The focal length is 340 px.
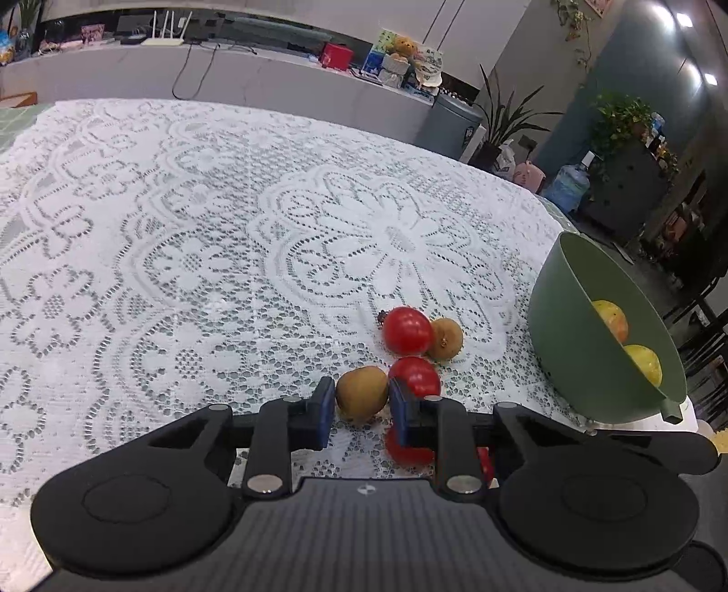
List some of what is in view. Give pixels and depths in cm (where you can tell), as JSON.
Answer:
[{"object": "tomato", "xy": [406, 329], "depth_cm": 19.8}, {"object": "green bowl", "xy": [568, 328], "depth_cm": 21.4}, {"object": "lace tablecloth", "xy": [227, 254]}]

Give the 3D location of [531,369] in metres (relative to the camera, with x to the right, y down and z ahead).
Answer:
(0.140, 0.055, 0.257)

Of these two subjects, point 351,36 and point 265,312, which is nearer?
point 265,312

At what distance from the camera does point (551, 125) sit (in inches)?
78.50

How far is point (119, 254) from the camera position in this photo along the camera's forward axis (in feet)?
0.583

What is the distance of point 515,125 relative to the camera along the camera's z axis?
1.786 metres

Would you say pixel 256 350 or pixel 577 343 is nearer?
pixel 256 350

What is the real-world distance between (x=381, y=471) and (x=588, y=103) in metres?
2.886

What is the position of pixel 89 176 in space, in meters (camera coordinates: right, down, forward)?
(-0.242, -0.112, 0.208)

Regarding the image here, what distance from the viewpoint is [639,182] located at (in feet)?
7.265

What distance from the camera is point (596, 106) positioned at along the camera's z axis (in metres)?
1.830

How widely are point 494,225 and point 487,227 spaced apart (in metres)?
0.023

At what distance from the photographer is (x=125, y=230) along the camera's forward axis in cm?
19.1

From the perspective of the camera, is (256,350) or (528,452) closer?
(528,452)

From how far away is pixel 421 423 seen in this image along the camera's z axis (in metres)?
0.102

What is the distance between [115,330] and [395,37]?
1917mm

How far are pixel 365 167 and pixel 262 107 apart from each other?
1.326 m

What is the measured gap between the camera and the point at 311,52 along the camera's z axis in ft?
4.706
